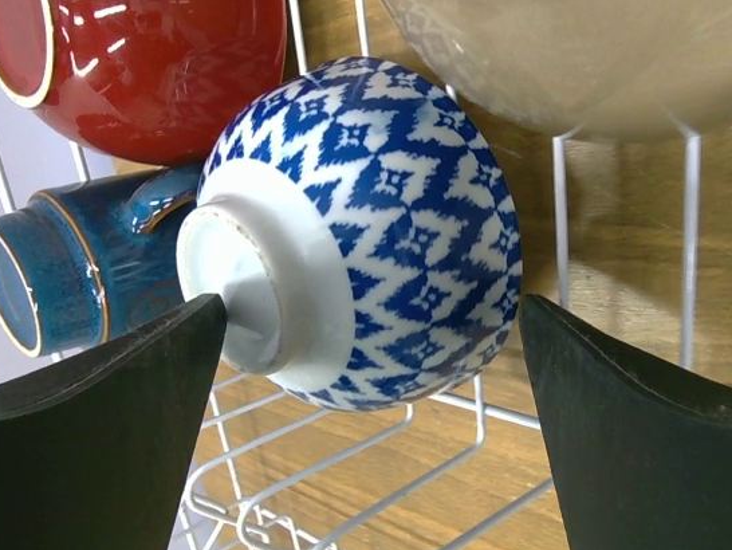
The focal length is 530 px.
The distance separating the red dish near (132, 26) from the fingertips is one hundred nine millimetres.
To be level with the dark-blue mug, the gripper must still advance twenty-five millimetres.
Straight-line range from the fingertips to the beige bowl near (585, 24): ninety-six millimetres.
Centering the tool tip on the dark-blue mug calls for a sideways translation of one hundred two millimetres to the left.
